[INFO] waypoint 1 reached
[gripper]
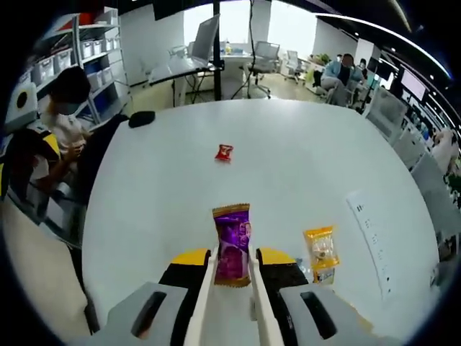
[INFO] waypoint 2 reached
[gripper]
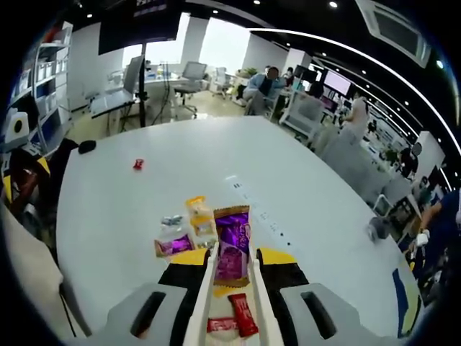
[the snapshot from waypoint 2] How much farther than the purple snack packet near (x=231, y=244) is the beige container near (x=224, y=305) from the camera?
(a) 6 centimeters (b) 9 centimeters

(b) 9 centimeters

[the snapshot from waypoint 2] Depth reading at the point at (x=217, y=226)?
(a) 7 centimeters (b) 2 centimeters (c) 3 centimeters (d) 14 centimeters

(d) 14 centimeters

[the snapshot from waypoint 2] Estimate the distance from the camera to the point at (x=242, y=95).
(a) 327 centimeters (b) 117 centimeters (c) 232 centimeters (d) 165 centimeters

(c) 232 centimeters

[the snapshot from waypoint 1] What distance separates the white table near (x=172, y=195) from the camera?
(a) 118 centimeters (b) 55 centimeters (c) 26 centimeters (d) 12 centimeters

(c) 26 centimeters

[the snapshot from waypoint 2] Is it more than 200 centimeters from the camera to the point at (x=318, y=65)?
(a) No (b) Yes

(b) Yes

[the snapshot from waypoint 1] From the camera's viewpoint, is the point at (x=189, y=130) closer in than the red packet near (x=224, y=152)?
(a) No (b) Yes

(a) No

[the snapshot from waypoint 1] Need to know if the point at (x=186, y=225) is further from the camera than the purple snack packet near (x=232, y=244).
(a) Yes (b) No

(a) Yes

